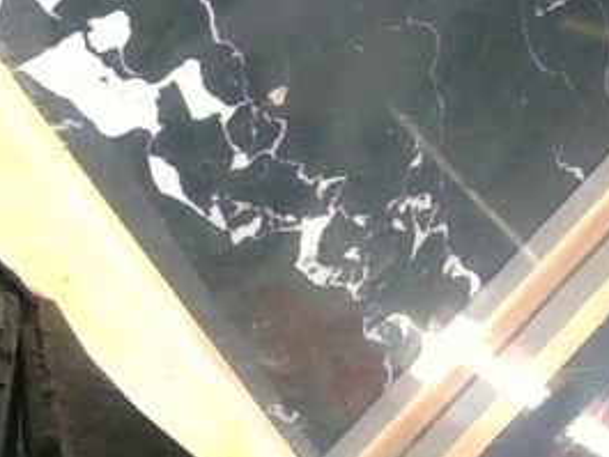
Compute the norm of the vector from pixel <263, 290> to pixel <364, 26>. (in inches) Digits only.
Answer: 2.3
I'd like the distance from the camera to pixel <249, 97>. (in inches) Digits only.
Answer: 7.2
Figure out whether pixel <364, 26> or pixel <182, 93> is nearer the camera.
Answer: pixel <182, 93>
Tell me if pixel <405, 244> is nearer to the camera than 20 inches. Write 1 for yes and 0 for no.
Answer: 1
camera to pixel <306, 242> distance pls
(in inches) Digits only.
Answer: 8.5
Could you work out the distance between pixel <306, 242> and pixel <182, 93>? (in inches) Digits only.
Answer: 2.2
camera to pixel <309, 398> distance pls
(in inches) Digits only.
Answer: 9.6
What distance is pixel <263, 290> from the camera at? (in inches) Digits only.
Answer: 8.4
